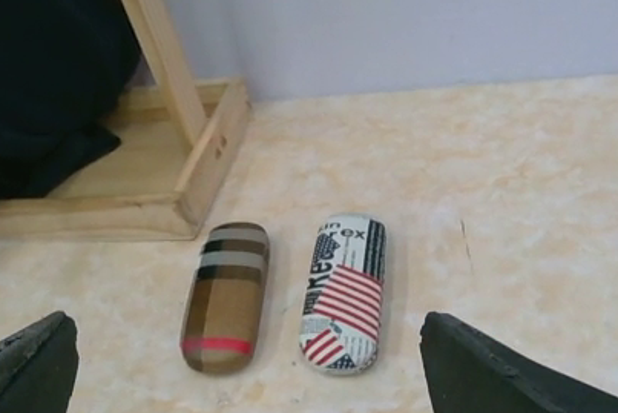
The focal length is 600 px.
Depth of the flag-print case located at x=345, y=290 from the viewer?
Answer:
0.476m
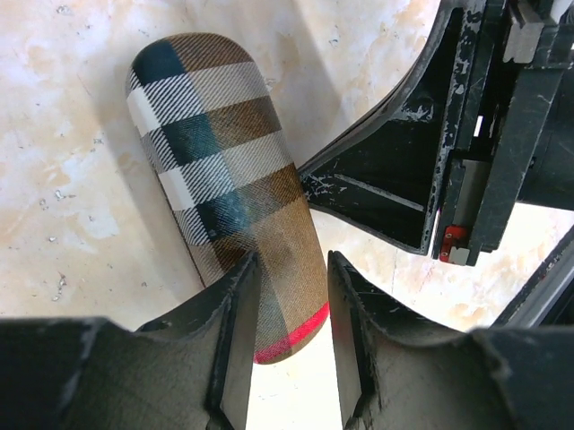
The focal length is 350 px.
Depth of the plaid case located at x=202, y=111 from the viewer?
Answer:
0.137m
